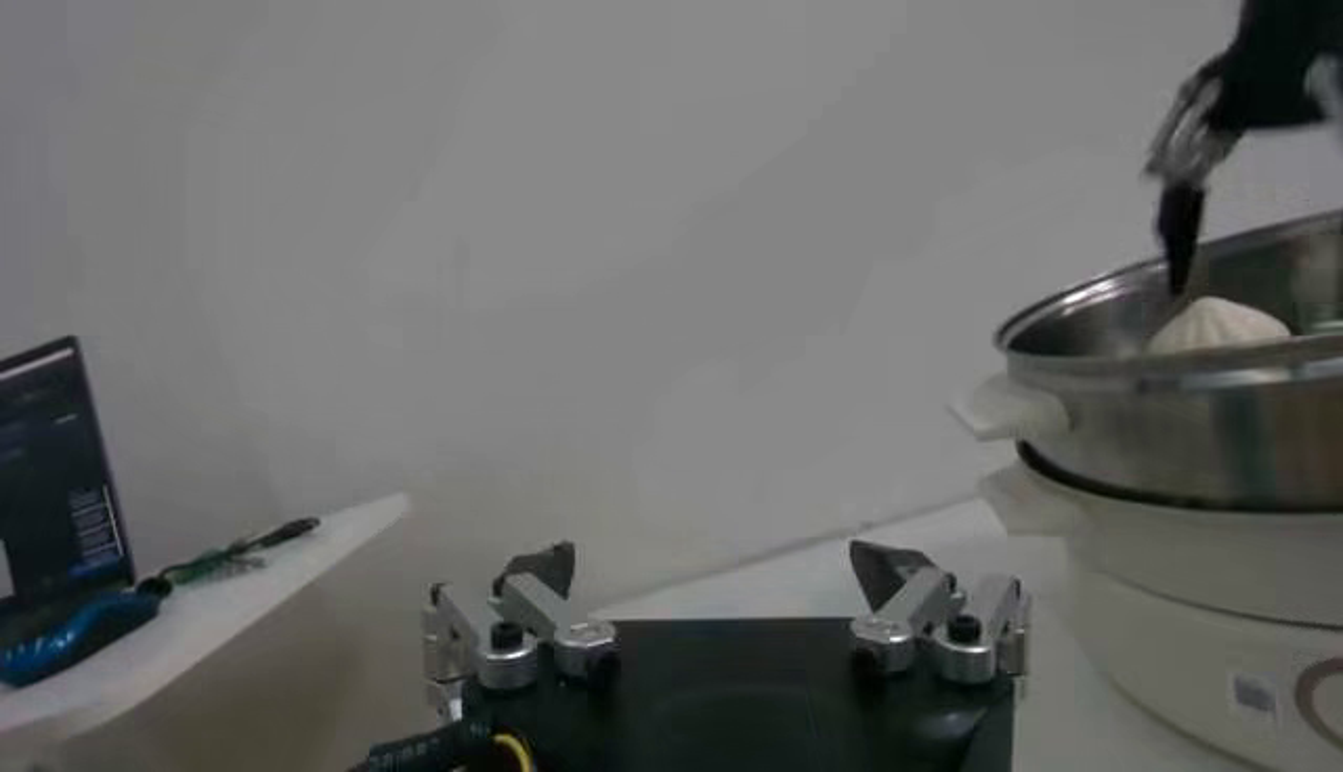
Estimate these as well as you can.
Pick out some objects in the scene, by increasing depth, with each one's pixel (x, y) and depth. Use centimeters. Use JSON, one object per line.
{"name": "metal steamer basket", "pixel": [1255, 426], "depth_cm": 27.5}
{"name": "white electric steamer pot", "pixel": [1195, 500], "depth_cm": 30.3}
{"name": "white steamed bun", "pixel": [1209, 322], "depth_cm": 41.4}
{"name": "laptop", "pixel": [64, 544], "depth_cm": 65.7}

